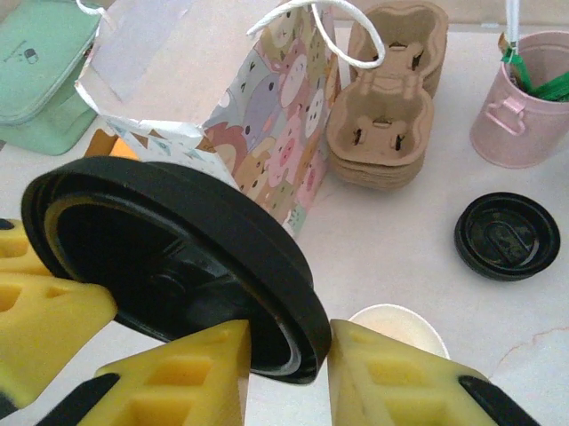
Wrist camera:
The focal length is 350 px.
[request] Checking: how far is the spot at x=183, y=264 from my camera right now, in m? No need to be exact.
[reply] 0.11 m.
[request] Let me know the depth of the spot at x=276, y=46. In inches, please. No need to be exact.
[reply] 9 in.
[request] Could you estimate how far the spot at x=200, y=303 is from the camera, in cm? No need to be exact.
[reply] 12 cm.
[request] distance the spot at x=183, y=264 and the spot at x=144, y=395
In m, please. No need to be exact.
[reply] 0.06 m.
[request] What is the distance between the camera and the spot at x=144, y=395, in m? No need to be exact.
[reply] 0.06 m.
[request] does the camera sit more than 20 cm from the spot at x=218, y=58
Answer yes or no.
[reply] Yes.
